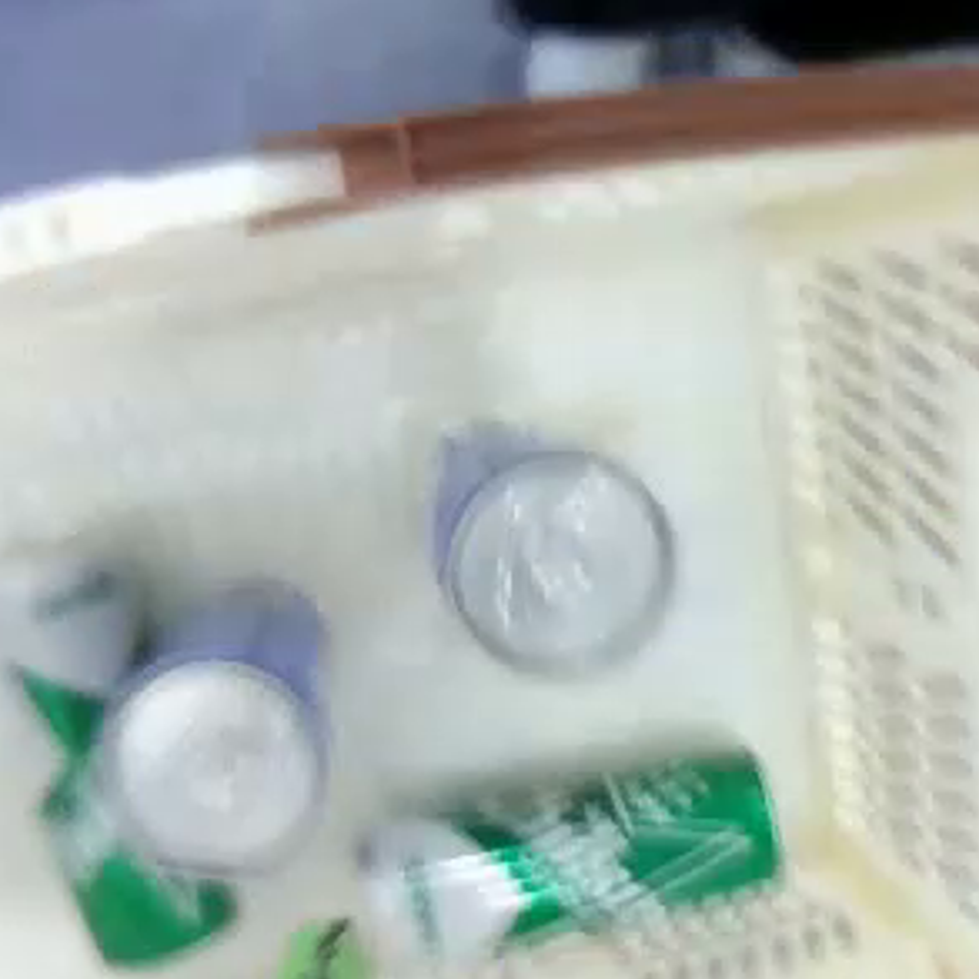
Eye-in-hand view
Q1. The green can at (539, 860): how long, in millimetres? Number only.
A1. 133

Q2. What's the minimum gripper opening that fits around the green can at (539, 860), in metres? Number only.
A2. 0.05

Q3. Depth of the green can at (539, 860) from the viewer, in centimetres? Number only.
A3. 37

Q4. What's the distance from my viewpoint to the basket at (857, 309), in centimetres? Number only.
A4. 33

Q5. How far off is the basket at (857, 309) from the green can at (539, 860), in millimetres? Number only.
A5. 190

